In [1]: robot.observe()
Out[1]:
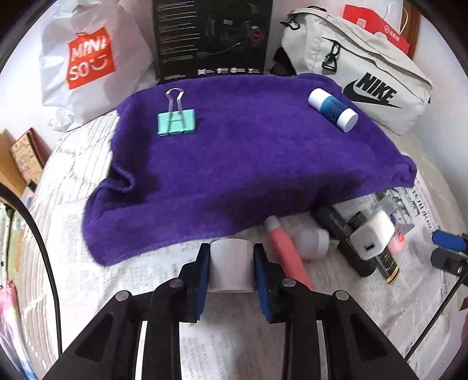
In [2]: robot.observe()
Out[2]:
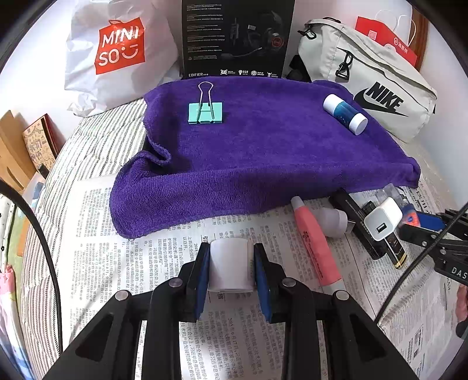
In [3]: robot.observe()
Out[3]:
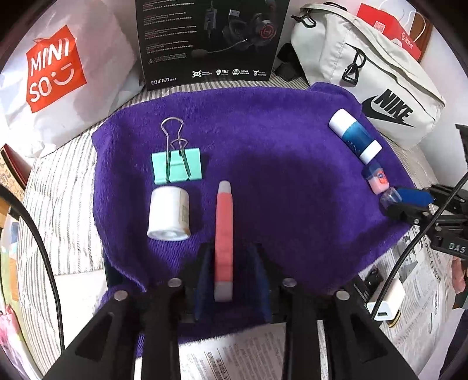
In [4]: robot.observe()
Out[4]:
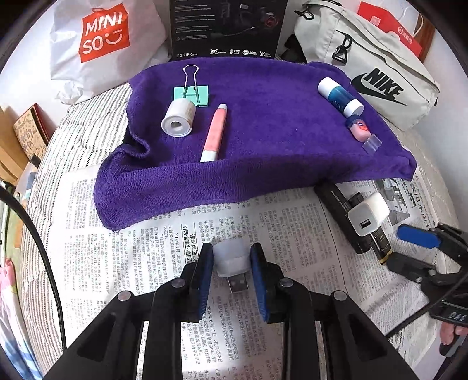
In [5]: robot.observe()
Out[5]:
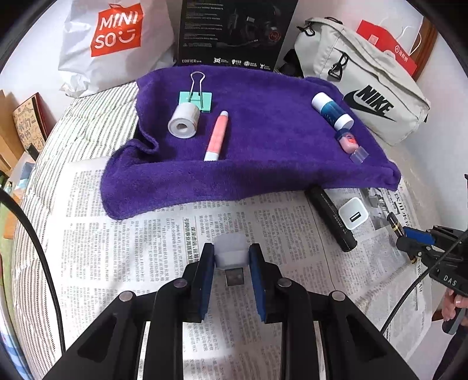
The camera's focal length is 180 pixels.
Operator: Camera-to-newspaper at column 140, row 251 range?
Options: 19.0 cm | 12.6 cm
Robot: 12.6 cm
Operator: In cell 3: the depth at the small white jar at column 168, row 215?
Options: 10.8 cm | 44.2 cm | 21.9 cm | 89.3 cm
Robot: 10.8 cm
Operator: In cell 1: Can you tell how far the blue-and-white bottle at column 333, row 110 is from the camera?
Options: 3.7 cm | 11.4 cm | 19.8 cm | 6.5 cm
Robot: 19.8 cm
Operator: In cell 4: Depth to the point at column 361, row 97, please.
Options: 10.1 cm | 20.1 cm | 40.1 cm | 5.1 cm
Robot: 20.1 cm
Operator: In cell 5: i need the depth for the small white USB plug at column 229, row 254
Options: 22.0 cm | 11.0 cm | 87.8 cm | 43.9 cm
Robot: 11.0 cm
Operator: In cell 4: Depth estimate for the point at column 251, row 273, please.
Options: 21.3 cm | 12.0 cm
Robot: 12.0 cm
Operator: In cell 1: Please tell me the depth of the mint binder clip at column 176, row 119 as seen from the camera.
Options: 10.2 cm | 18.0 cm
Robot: 18.0 cm
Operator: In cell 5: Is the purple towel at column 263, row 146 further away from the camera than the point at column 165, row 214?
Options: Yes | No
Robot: Yes
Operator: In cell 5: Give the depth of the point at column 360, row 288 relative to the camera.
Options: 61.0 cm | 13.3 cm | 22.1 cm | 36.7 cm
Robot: 13.3 cm
